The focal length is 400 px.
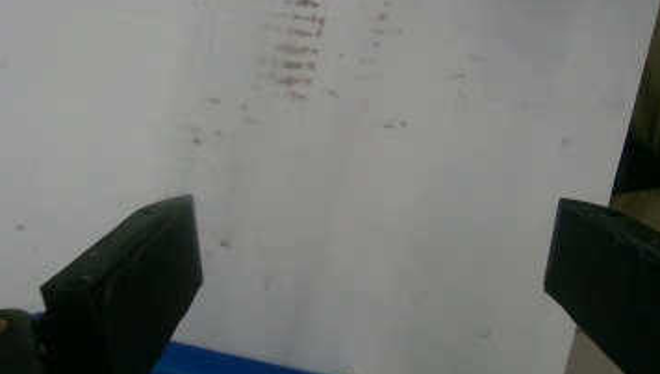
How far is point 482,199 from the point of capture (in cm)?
28.3

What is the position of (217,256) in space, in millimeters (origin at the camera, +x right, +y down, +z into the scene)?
(-82, 51, 294)

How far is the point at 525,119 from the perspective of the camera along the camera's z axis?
0.919 ft

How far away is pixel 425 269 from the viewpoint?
0.286 m

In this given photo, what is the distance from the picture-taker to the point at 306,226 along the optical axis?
0.290 m

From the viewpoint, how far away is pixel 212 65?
0.952 ft

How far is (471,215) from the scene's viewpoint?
28.4 centimetres

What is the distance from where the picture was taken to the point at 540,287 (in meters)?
0.283

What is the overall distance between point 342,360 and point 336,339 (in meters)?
0.016

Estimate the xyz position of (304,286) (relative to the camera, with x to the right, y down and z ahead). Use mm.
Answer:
(-18, 72, 291)

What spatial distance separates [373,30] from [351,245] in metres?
0.153

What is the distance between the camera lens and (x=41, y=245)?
30.1 cm

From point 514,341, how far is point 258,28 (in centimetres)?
28.9

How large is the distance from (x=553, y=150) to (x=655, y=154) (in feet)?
0.913

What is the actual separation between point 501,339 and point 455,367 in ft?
0.127

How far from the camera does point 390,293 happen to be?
288 millimetres

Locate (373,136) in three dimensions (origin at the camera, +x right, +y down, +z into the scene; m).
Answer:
(0.031, -0.036, 0.286)
